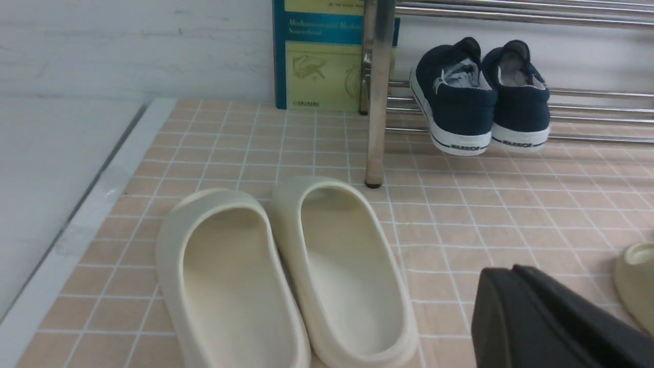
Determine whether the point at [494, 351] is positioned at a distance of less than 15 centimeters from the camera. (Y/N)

Y.

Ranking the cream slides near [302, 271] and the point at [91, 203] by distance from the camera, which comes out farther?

The point at [91, 203].

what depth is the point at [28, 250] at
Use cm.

51.0 centimeters.

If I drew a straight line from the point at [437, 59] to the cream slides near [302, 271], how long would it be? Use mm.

393 millimeters.

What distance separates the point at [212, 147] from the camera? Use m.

0.680 meters.

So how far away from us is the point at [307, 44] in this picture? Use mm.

754 millimeters.

